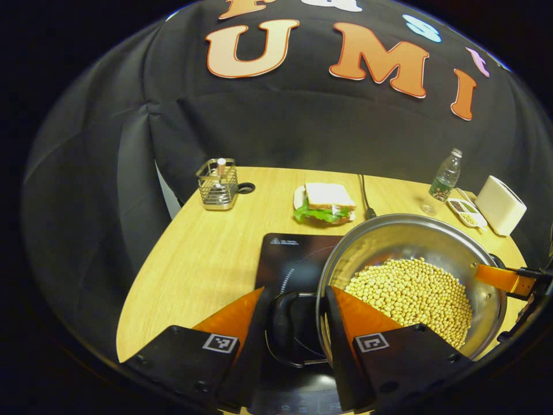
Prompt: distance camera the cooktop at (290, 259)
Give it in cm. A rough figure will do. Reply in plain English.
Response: The cooktop at (290, 259) has a depth from the camera of 24 cm.

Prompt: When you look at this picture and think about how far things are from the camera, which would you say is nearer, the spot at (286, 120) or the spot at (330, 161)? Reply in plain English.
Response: In the depth comparison of the spot at (286, 120) and the spot at (330, 161), the closer one is the spot at (286, 120).

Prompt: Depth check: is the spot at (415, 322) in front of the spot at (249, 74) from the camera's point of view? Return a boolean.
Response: True

